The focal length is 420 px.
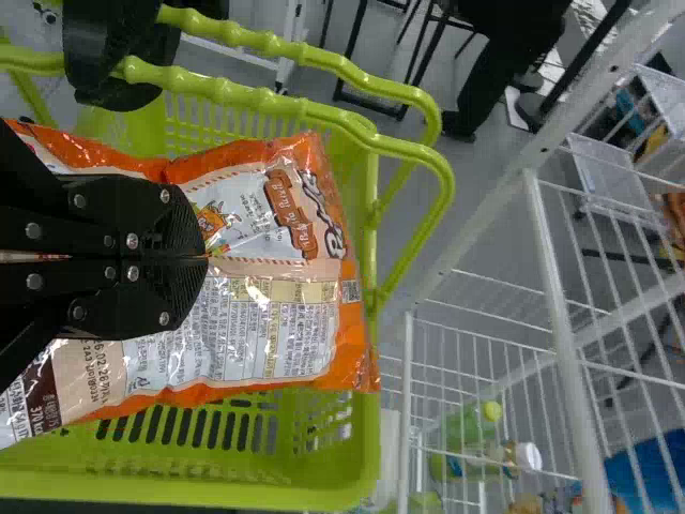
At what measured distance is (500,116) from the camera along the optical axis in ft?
7.393

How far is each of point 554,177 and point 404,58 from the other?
1.007 m

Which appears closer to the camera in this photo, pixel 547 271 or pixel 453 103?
pixel 547 271

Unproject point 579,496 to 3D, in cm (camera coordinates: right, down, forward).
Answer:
(22.1, 23.0, 39.7)

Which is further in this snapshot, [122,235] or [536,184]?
[536,184]

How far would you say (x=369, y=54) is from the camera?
2.204 meters

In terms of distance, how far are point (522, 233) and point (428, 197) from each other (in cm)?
42.8

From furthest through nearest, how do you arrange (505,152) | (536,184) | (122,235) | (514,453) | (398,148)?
(505,152) > (514,453) > (536,184) > (398,148) > (122,235)

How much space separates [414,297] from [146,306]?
0.445 metres

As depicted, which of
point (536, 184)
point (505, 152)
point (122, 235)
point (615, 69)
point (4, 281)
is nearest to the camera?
point (4, 281)

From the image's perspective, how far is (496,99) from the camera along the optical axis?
72.97 inches

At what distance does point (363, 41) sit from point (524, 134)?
3.263 feet

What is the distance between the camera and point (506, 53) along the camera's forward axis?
1.676 meters

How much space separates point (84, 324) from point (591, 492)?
0.799 feet

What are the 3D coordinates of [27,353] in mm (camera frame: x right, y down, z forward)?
(-77, 24, 101)

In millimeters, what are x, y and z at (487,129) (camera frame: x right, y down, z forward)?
(719, -645, 2155)

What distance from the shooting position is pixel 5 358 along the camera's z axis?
0.095 meters

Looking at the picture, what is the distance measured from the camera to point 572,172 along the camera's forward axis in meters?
2.075

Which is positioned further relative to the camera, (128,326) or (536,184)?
(536,184)

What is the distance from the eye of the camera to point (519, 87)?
95.39 inches

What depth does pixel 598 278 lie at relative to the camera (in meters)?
1.740

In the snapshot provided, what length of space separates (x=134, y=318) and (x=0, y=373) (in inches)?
1.46

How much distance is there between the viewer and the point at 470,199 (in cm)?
183.5
